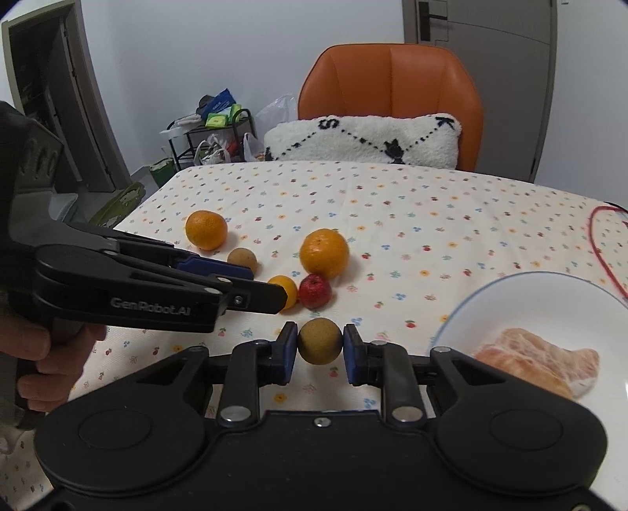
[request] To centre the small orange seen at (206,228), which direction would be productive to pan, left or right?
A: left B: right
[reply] A: left
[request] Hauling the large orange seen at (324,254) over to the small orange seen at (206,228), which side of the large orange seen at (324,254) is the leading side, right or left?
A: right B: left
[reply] B: left
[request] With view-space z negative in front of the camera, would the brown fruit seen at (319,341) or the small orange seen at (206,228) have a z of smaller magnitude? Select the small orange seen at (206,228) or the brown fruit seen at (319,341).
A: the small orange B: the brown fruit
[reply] B: the brown fruit
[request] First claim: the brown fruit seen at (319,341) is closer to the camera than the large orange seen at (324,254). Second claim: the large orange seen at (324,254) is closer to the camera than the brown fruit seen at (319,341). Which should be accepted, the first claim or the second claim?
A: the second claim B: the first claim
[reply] B: the first claim
